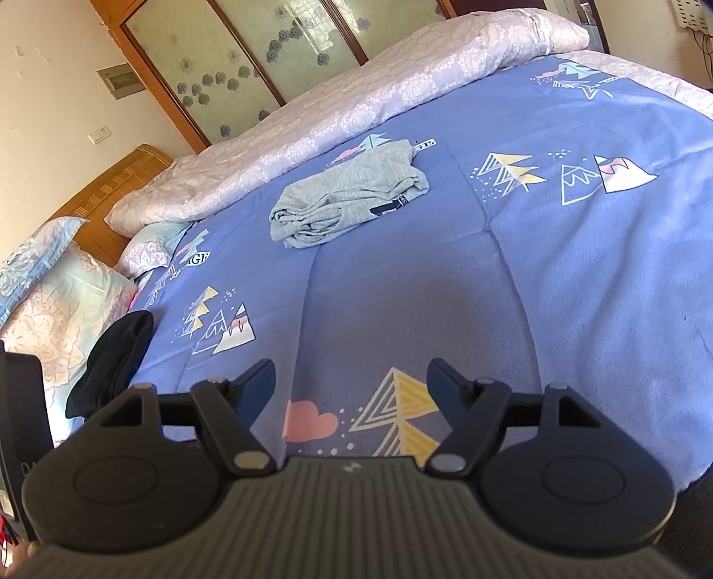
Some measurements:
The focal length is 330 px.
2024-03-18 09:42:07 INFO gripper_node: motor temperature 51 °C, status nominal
(1) Looking at this photo, what's the depth of the wooden headboard near (111, 187)? No need to be exact.
Solution: 124 centimetres
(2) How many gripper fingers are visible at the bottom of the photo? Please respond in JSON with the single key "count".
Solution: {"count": 2}
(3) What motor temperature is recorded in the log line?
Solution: 51 °C
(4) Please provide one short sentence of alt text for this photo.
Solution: A folded grey cloth lies on a bed covered with a patterned blue sheet, viewed from above a black gripper.
(5) Where along the depth axis is the spot at (227, 202), counting from the camera? No need to be exact.
Solution: 99 centimetres
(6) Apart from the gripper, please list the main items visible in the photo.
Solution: Bed, blue sheet, pillows, grey cloth, black cloth
